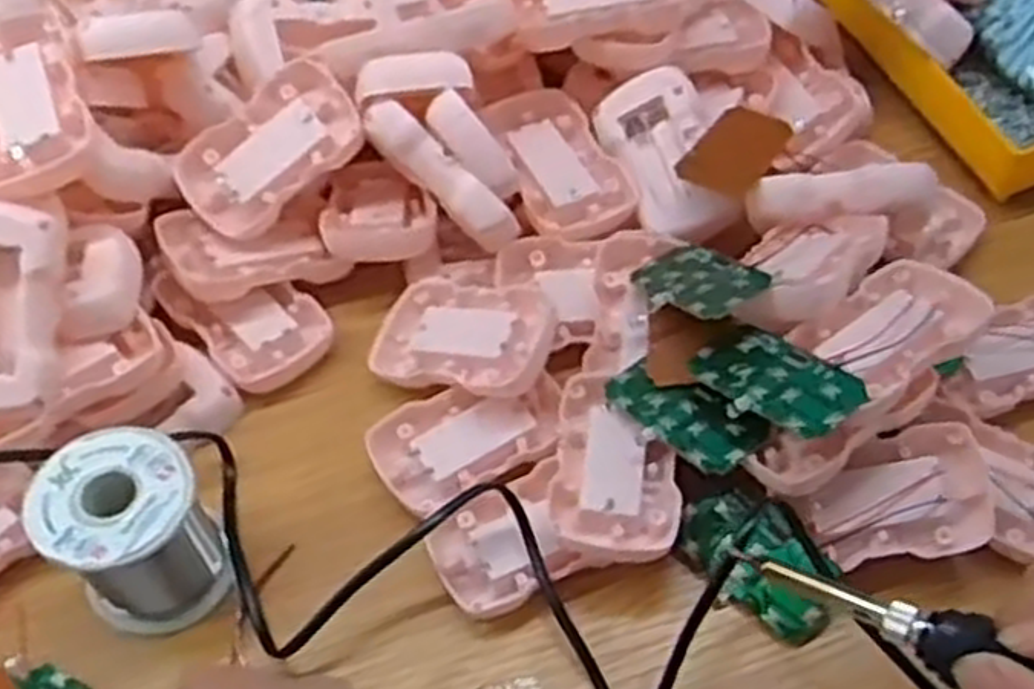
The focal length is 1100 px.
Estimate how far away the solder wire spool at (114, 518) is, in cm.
44.9
